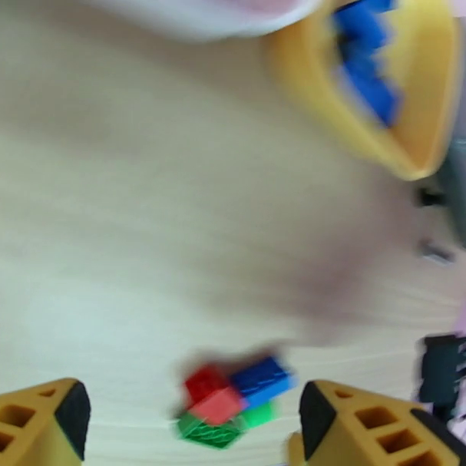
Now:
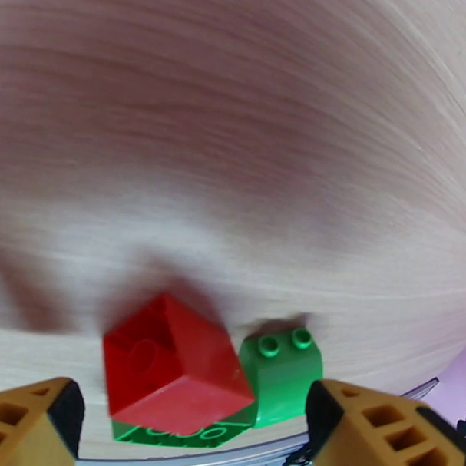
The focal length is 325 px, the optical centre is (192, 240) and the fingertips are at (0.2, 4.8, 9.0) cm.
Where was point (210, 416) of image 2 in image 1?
[227, 414]
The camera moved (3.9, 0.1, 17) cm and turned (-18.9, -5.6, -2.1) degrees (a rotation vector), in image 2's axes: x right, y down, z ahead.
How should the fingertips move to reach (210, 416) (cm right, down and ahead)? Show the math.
Match in image 1: (227, 414)
Lens distortion: too large to triangulate
Depth ≈ 9.7 cm
Right of the camera ≈ 0.6 cm
Down from the camera ≈ 6.0 cm
Offset = (right, down, depth) - fingertips = (0.6, 6.0, 9.7) - (0.2, 4.8, 9.0) = (0.4, 1.2, 0.7) cm
Is that point where the fingertips would close? maybe
